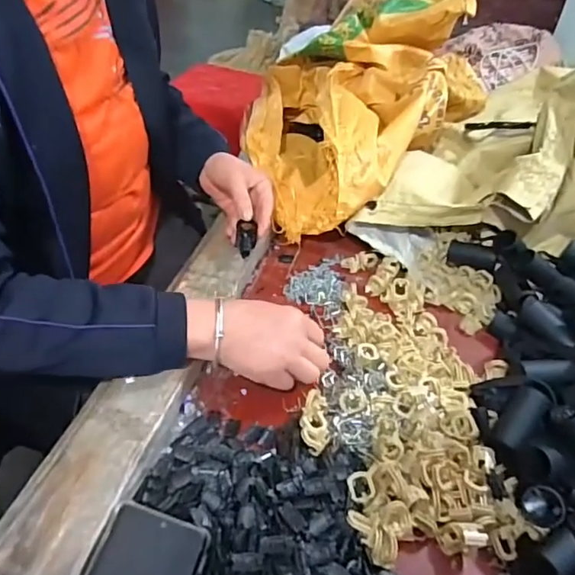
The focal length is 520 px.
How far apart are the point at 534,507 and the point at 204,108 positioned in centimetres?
149.2

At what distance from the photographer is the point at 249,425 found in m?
0.521

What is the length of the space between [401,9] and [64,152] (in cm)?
62.5

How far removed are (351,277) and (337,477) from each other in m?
0.293

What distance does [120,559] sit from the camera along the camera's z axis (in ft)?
1.293

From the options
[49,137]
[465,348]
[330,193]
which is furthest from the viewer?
[330,193]

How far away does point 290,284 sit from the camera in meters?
0.669

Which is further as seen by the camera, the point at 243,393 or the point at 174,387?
the point at 243,393

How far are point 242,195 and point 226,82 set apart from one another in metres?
1.137

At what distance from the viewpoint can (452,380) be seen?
56.6 cm

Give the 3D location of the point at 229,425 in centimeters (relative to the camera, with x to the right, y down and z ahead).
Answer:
(-5.7, 13.4, 51.7)

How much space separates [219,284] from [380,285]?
0.675 ft

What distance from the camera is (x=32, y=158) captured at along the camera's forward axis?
0.459 metres

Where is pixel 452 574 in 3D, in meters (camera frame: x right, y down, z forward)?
(0.134, 0.233, 0.443)

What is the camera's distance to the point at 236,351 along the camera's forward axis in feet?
1.630

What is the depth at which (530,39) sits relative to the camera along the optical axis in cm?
109.3

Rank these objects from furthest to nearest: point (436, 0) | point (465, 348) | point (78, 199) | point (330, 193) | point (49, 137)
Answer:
point (436, 0)
point (330, 193)
point (465, 348)
point (78, 199)
point (49, 137)

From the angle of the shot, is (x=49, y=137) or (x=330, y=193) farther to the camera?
(x=330, y=193)

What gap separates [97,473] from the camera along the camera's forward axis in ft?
1.426

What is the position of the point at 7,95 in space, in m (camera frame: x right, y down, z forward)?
(-0.233, -0.160, 0.422)

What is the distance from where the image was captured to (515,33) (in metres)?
1.124

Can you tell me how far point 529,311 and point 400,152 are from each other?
25.9 centimetres
